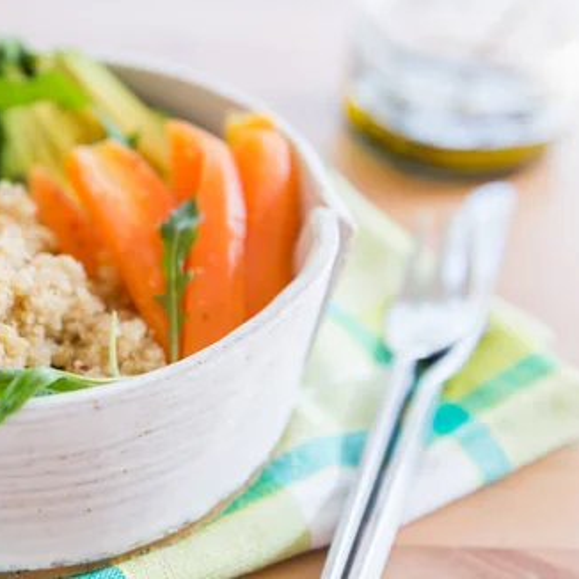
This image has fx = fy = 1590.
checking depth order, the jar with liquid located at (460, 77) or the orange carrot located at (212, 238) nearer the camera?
orange carrot
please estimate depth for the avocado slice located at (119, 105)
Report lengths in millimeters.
430
